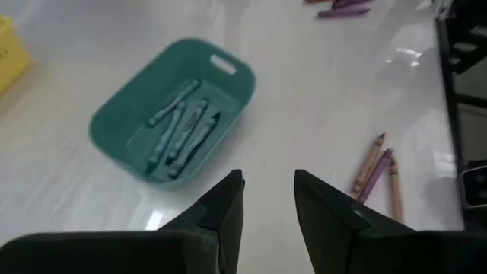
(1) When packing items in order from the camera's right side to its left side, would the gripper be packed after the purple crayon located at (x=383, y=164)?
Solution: yes
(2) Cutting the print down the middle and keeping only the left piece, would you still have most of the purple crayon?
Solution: no
